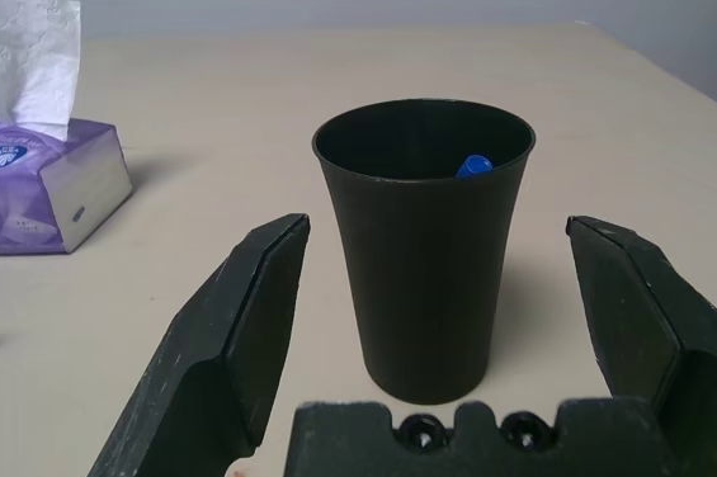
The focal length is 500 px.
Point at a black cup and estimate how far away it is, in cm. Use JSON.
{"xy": [425, 242], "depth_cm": 17.2}
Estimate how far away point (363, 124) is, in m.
0.220
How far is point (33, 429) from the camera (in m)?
0.213
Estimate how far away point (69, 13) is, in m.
0.345
